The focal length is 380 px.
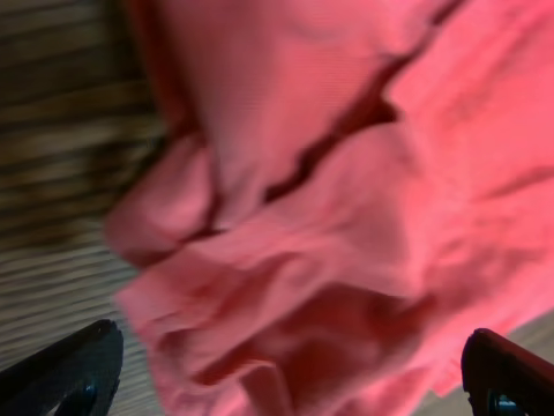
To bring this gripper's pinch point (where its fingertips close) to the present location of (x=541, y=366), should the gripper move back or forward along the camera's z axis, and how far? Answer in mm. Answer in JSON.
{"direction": "back", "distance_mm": 27}

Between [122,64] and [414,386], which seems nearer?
[122,64]

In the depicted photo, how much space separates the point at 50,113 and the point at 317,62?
0.231ft

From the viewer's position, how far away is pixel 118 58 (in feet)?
0.32

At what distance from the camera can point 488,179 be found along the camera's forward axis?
120 mm

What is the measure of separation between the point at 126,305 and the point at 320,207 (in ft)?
0.17

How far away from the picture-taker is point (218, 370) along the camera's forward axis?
102mm

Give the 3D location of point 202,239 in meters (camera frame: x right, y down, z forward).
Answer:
(-0.019, 0.008, 0.097)

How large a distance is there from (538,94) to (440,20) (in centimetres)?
4.1

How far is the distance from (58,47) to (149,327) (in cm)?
7.2

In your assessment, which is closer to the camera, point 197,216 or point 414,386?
point 197,216

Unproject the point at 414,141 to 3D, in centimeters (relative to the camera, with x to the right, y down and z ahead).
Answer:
(3.7, -1.8, 9.9)

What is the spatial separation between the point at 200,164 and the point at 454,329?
9.6cm

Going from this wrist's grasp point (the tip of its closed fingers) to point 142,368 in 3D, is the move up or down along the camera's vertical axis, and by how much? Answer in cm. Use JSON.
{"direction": "down", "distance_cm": 2.5}

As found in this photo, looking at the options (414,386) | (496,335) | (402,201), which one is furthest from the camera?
(414,386)

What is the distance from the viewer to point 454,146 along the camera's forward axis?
0.369 feet

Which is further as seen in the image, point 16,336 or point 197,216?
point 16,336

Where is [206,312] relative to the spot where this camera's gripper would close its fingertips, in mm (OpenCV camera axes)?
(-22, -7, 2)

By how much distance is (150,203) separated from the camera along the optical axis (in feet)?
0.31

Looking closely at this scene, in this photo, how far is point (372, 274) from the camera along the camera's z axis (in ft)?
0.37

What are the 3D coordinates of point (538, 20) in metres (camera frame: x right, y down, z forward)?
(0.079, -0.057, 0.109)

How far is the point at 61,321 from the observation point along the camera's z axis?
12.3cm

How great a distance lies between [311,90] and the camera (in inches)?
3.75

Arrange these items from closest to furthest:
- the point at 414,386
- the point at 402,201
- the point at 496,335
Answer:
the point at 496,335 < the point at 402,201 < the point at 414,386

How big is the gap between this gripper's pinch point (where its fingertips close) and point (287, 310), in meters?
0.02

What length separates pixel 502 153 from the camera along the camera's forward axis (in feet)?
0.39

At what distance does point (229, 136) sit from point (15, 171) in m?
0.06
